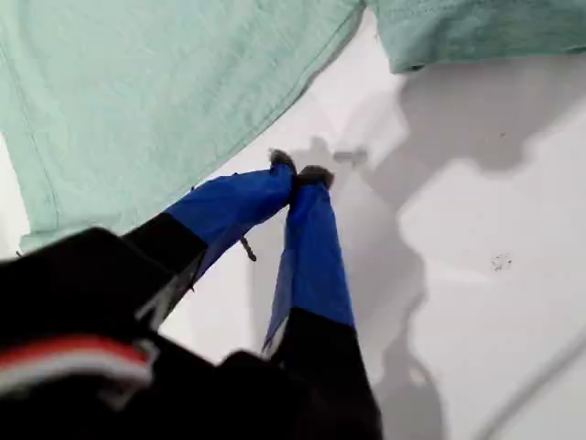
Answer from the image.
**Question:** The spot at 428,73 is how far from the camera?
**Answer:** Around 0.148 m

